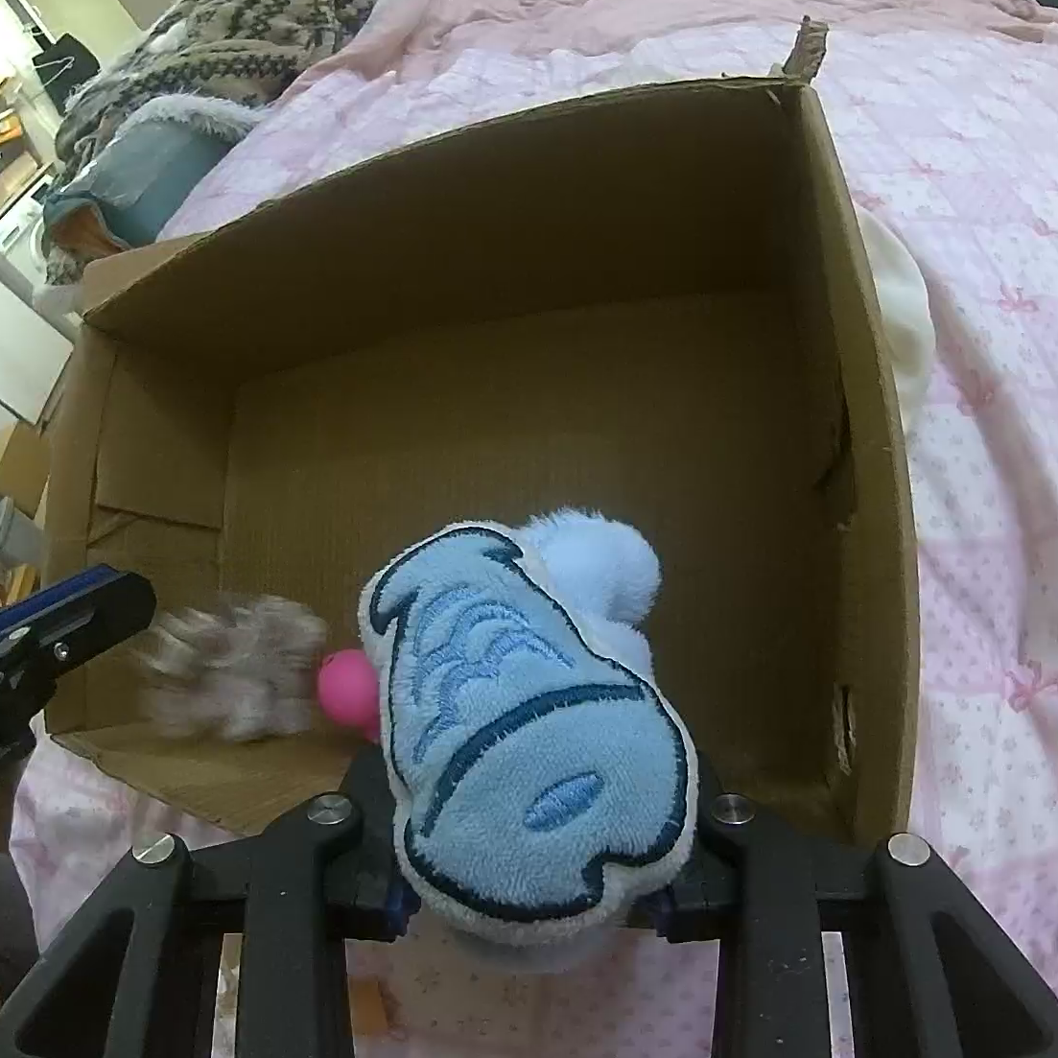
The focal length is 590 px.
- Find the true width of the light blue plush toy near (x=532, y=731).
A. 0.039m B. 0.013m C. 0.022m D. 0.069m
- A. 0.039m
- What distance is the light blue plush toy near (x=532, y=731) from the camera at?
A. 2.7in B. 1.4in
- A. 2.7in
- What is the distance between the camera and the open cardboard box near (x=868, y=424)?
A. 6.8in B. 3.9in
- B. 3.9in
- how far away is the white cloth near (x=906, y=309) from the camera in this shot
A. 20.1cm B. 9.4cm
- A. 20.1cm
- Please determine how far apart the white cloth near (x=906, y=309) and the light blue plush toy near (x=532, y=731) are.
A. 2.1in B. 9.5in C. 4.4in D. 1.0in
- B. 9.5in
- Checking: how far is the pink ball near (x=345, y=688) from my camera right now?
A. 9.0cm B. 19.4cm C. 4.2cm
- B. 19.4cm
